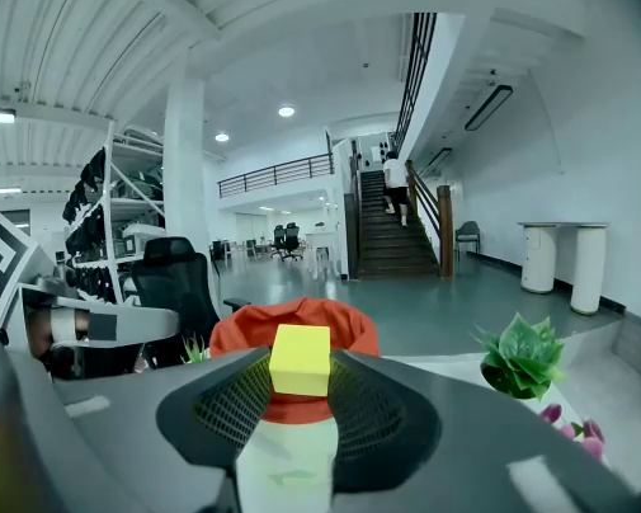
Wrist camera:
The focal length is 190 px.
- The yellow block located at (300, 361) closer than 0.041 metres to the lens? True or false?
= false
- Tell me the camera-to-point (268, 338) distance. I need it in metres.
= 0.26
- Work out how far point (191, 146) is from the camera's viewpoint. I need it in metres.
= 1.23
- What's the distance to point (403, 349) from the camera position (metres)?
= 1.20
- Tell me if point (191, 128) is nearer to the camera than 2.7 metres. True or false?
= true
